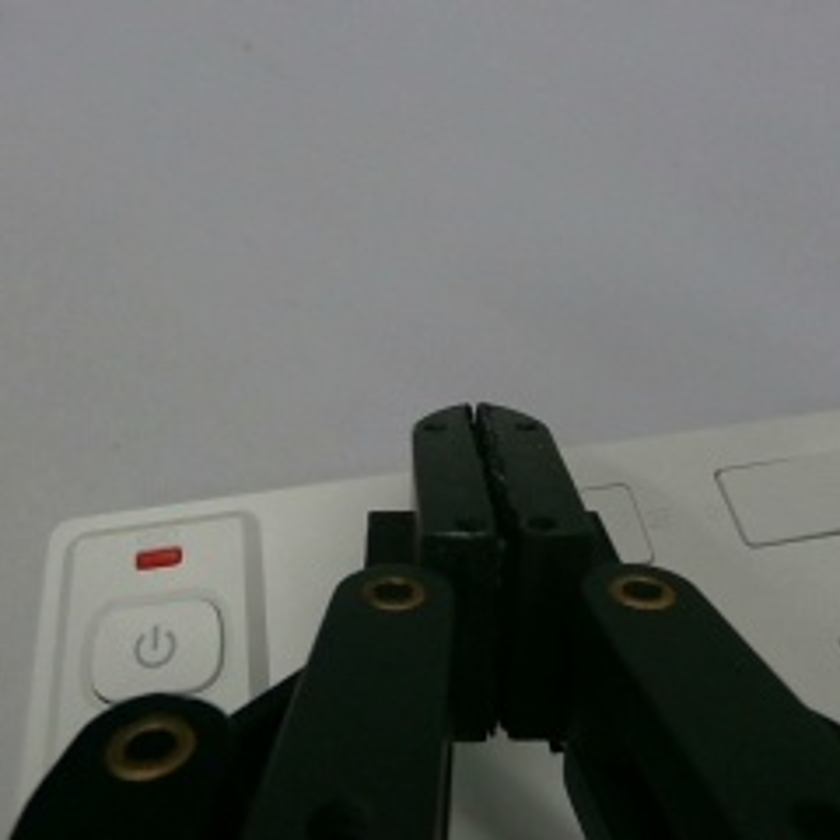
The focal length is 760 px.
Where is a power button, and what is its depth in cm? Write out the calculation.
Position in the image: (159, 638)
Opposite edges: (92, 657), (221, 640)
Apparent span = sqrt((221 - 92)^2 + (657 - 640)^2) = 130 px
Real span: about 1.8 cm
Depth = focal length * real span / apparent span = 760 * 1.8 / 130 = 10.5 cm
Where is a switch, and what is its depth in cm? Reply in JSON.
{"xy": [838, 491], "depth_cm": 11.8}
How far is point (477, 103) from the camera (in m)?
0.219
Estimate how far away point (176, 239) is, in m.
0.189
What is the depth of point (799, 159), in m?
0.203
